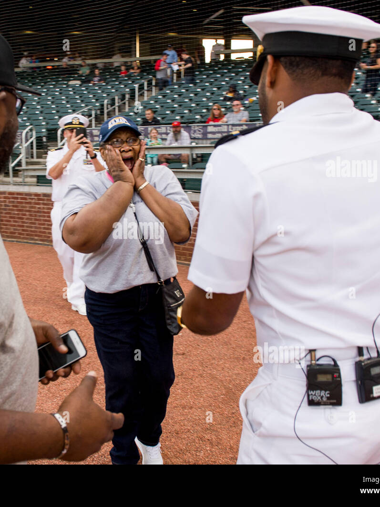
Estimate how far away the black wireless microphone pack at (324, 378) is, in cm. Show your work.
Opposite edges: (315, 350), (315, 406)
Actual span ≈ 13.8 cm
Apparent span = 406 − 350 = 56 px
Focal length ≈ 490 px
Distance from the camera = focal length × actual span ÷ apparent span = 490 × 13.8 ÷ 56 = 120.8 cm
